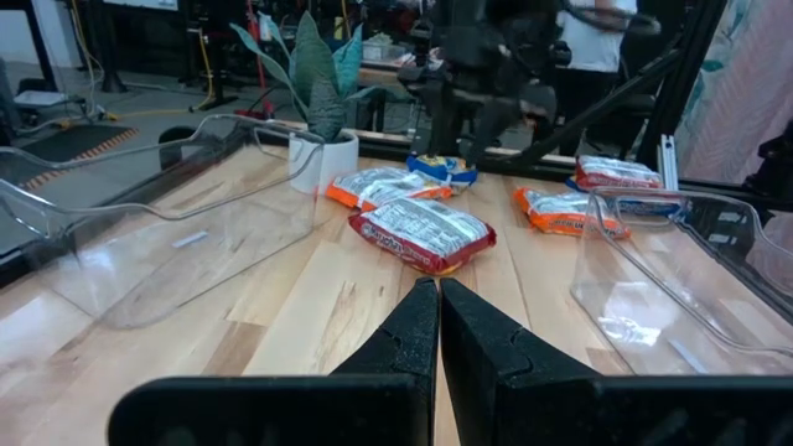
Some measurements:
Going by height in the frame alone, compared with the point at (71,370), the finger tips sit higher.
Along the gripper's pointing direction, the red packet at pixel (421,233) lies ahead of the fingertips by 31.2 centimeters.
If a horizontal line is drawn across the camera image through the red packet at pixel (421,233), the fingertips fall below it.
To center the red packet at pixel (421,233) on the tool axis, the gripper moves 1.2 centimeters right and 10.1 centimeters down.
